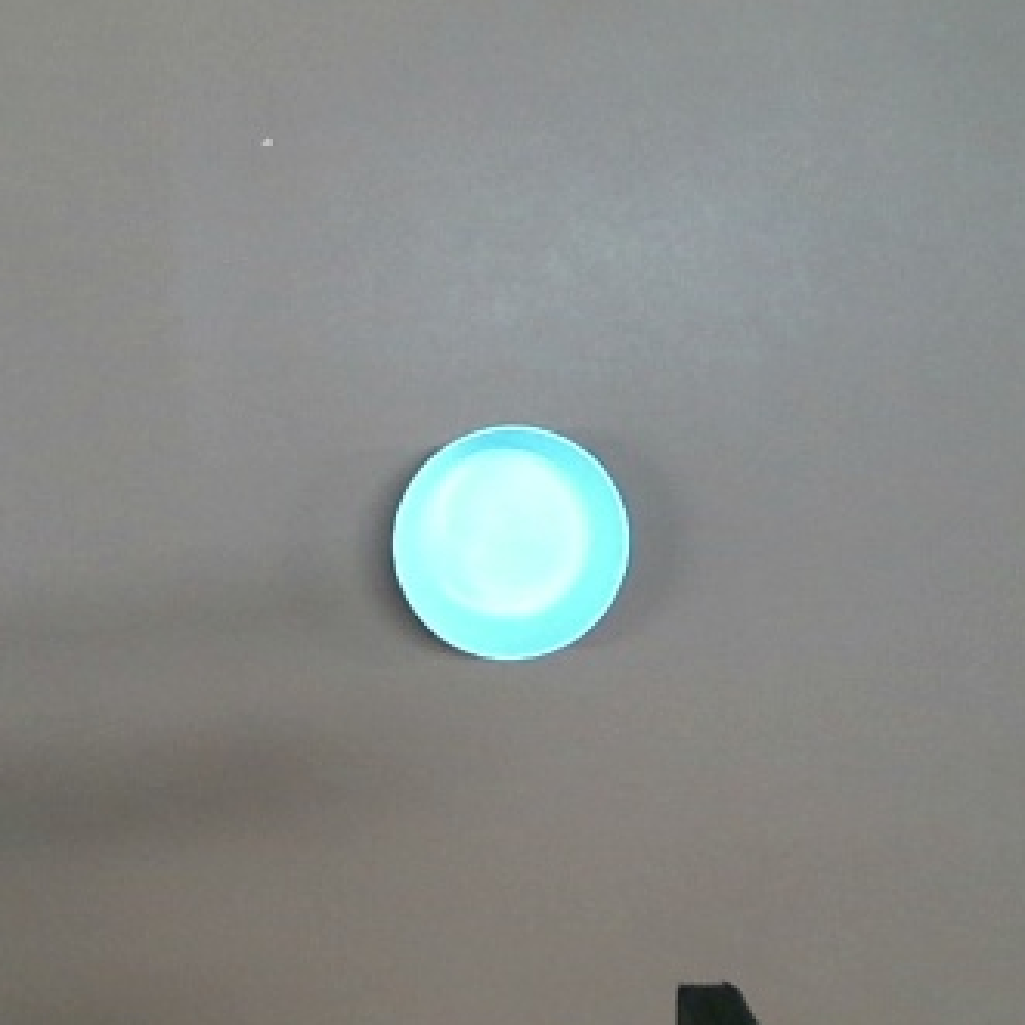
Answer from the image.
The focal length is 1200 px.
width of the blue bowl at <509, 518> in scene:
12.1 centimetres
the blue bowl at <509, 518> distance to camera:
64.0 centimetres
